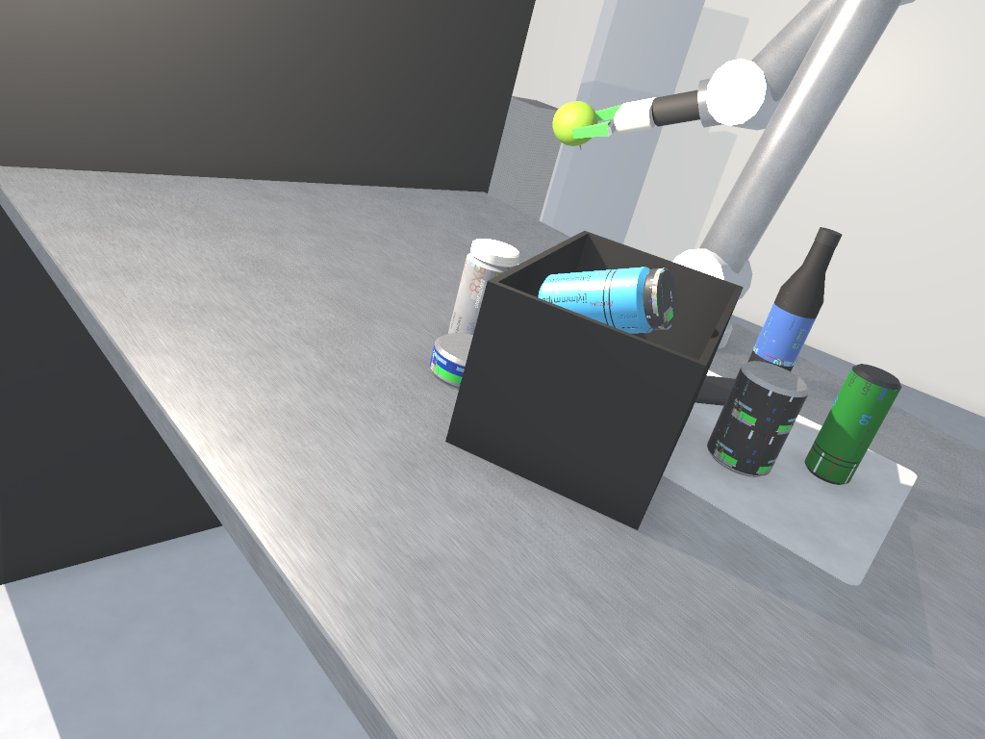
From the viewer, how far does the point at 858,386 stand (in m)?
0.811

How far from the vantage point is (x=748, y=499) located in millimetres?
775

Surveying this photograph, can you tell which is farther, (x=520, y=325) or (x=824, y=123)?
(x=824, y=123)

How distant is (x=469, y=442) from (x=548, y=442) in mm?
81

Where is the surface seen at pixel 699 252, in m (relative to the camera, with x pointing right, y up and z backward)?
(0.310, 0.175, -1.116)

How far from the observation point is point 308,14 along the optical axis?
1.290 m

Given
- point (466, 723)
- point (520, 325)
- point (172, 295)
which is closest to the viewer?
point (466, 723)

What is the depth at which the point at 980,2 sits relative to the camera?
3360 mm

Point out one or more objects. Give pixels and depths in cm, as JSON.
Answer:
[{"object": "jar", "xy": [618, 296], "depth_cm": 67.2}, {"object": "bottle", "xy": [796, 306], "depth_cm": 102.1}]

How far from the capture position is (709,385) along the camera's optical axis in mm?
1007

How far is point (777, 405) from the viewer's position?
778mm

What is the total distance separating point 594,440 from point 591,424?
1.5cm

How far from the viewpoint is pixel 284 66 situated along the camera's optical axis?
1.306 meters

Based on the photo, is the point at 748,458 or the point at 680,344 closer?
the point at 748,458

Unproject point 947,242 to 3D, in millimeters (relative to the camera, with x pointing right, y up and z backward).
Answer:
(2230, 625, -3661)

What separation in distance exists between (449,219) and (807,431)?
0.788 metres

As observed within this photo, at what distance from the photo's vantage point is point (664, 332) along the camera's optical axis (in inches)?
35.84

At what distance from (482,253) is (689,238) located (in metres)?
3.647
